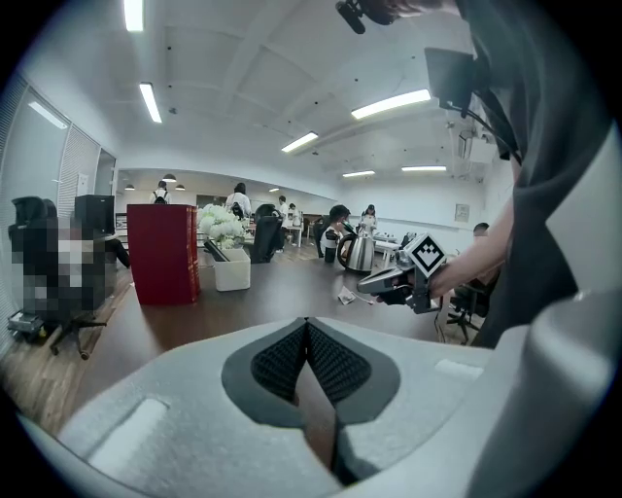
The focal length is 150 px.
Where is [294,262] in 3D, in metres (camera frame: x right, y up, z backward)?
(-0.083, -0.095, -0.901)

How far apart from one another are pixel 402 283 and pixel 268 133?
4945 mm

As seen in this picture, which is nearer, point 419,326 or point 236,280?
point 419,326

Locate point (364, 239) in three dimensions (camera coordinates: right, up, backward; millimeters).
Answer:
(313, 39, -781)

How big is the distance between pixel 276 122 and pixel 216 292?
14.416 feet

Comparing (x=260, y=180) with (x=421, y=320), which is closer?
(x=421, y=320)

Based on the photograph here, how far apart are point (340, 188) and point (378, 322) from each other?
21.388 feet

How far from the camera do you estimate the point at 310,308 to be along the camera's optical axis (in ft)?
1.38

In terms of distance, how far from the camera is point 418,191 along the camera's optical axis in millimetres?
4321

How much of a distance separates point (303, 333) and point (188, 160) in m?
4.79

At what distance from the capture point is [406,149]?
3.22 meters

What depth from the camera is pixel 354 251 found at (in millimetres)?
795

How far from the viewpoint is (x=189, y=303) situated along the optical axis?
0.34m

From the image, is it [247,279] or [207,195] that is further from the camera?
[207,195]

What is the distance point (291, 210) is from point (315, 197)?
1.64 meters

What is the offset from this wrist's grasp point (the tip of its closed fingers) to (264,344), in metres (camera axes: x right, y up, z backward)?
(-0.032, 0.000, 0.041)

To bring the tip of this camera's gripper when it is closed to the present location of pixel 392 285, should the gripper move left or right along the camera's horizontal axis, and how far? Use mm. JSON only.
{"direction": "right", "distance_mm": 166}

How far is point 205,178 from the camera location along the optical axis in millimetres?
3894

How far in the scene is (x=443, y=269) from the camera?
0.792 feet

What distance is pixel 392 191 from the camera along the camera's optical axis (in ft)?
16.17

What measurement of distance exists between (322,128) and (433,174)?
4.05 metres

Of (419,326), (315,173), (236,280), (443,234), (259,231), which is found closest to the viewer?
(419,326)

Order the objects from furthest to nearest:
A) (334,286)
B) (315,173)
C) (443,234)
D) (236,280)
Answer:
(315,173)
(443,234)
(334,286)
(236,280)

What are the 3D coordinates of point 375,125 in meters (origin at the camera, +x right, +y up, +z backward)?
(1.574, 2.830, -2.677)

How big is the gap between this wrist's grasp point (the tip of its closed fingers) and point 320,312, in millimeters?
328

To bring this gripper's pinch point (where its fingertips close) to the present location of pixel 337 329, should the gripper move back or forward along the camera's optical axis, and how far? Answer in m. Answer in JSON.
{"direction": "back", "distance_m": 0.021}

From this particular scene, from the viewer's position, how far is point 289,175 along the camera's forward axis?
484.9 centimetres
